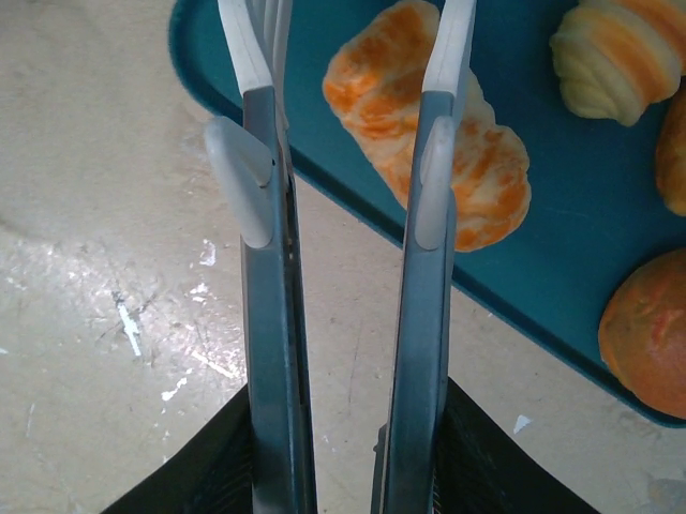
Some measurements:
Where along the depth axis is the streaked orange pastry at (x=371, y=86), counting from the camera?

Approx. 175 mm

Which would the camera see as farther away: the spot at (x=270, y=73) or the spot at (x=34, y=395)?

The spot at (x=34, y=395)

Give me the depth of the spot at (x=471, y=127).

Approx. 181 mm

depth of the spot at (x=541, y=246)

Approx. 235 mm

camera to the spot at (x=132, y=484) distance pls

Approx. 251 mm

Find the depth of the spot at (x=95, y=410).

Approx. 241 mm

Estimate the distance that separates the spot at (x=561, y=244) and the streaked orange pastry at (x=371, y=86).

Approx. 142 mm

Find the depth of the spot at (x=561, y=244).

Approx. 235 mm

